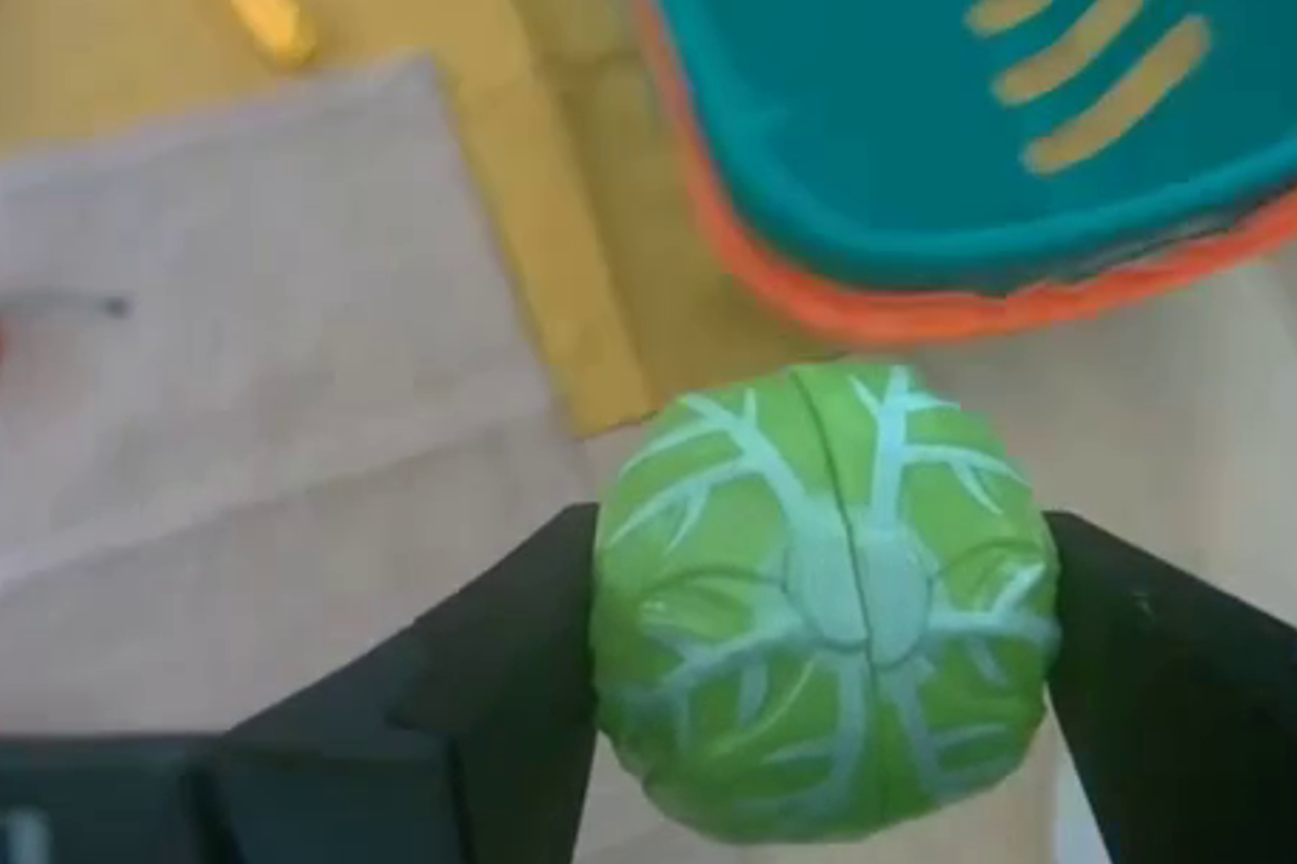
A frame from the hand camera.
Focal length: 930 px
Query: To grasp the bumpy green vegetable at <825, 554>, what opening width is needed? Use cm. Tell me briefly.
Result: The bumpy green vegetable at <825, 554>: about 4.5 cm.
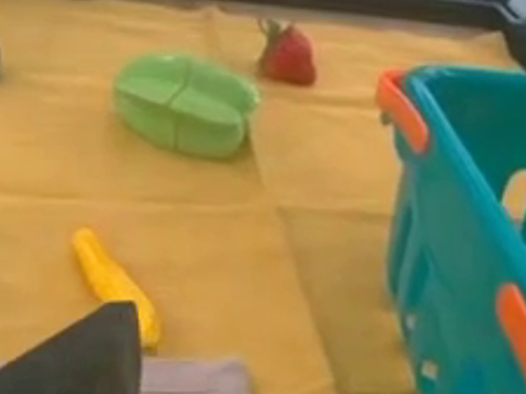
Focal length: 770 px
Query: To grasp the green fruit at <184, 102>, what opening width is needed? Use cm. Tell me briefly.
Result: The green fruit at <184, 102>: about 4.6 cm.
